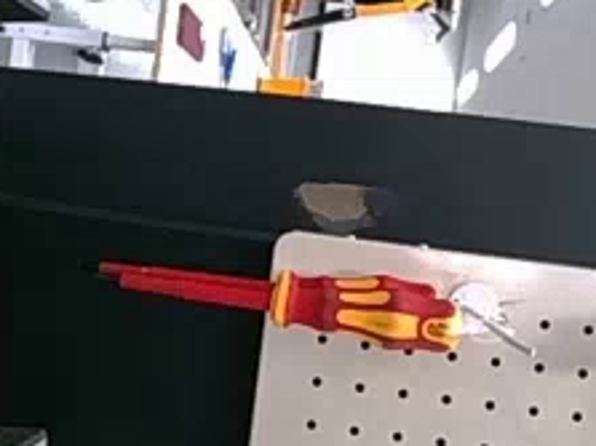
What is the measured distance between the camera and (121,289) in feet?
1.526

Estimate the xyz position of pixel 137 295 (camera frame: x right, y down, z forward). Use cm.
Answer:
(-12.6, 5.7, 46.2)

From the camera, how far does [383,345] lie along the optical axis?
40.3 centimetres

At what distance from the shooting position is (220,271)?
0.460 metres

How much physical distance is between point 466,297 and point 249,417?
189 mm

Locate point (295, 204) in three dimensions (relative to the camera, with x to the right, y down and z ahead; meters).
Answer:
(-0.002, -0.015, 0.460)

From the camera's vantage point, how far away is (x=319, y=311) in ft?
1.222

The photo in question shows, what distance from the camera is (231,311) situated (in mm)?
451

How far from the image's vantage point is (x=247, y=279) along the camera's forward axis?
436 millimetres

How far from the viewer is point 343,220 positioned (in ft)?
1.490

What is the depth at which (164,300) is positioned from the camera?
459 millimetres

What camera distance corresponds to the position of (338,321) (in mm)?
366

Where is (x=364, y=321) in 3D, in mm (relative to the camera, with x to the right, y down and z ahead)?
(42, 62, 361)
